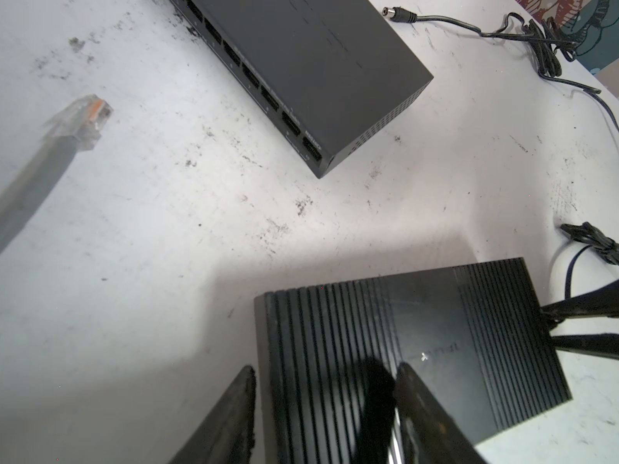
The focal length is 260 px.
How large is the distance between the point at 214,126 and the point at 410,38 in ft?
0.59

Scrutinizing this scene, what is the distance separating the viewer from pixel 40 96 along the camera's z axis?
0.378ft

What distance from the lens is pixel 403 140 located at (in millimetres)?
172

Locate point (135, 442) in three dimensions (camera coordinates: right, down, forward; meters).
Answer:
(-0.058, 0.066, 0.093)

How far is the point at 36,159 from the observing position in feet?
0.35

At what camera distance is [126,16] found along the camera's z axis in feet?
0.45

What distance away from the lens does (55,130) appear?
0.364ft

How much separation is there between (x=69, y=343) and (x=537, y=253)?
263 millimetres

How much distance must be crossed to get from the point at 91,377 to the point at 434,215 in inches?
6.97

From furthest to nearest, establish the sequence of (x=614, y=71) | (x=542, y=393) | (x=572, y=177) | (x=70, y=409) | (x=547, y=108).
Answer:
(x=614, y=71)
(x=547, y=108)
(x=572, y=177)
(x=542, y=393)
(x=70, y=409)

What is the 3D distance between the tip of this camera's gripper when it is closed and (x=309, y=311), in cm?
2.3

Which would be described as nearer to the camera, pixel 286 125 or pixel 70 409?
pixel 70 409

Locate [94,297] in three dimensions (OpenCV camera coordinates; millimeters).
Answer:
(-78, 22, 101)

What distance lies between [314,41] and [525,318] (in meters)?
0.17

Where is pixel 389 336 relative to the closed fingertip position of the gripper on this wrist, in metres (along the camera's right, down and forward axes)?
(0.026, -0.011, 0.005)

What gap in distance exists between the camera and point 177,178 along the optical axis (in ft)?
0.40

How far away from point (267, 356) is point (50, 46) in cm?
15.9

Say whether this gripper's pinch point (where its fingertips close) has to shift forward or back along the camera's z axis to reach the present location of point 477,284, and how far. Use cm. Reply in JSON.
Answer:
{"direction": "forward", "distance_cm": 2.6}

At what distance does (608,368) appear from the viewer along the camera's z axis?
6.63 inches

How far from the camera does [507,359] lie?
0.372 feet

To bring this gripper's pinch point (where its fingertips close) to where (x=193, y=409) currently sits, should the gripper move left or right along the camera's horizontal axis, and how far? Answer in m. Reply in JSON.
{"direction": "left", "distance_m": 0.047}

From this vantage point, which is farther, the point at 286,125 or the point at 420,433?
the point at 286,125

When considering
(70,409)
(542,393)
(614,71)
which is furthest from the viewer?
(614,71)

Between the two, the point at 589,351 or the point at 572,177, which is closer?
the point at 589,351

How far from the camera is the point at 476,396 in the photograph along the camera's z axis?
0.10 metres

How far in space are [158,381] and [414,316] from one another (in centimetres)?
10.0

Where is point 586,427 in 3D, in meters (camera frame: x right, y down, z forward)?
(0.168, 0.110, 0.149)
